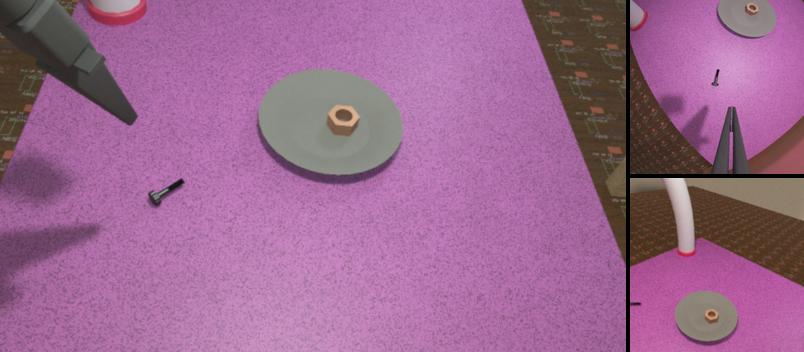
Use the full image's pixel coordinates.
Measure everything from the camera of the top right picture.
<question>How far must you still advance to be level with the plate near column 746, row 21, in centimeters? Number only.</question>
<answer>25.6</answer>
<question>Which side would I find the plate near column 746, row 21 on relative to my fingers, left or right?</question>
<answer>right</answer>
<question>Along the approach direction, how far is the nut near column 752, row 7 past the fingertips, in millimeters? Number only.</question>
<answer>274</answer>
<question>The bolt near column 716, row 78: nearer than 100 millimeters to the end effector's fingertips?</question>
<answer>Nope</answer>
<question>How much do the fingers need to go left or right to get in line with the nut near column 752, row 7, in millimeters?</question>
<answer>right 66</answer>
